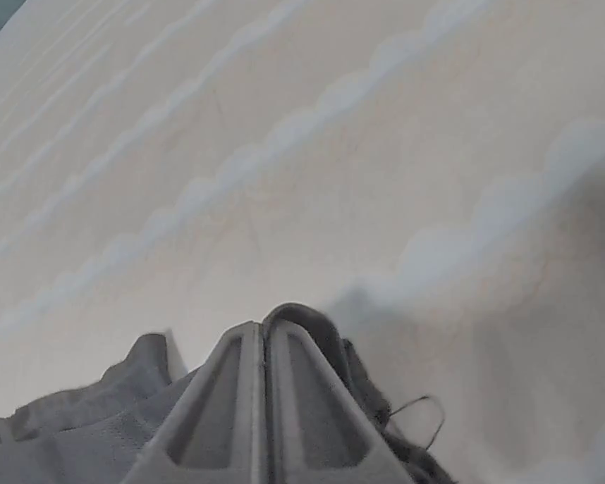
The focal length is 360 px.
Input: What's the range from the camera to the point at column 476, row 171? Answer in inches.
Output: 5 inches
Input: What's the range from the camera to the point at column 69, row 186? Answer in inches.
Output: 9 inches
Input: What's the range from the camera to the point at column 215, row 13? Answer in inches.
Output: 8 inches
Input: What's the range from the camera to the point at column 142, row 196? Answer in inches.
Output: 7 inches
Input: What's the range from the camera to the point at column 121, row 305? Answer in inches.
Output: 7 inches
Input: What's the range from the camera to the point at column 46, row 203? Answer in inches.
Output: 10 inches
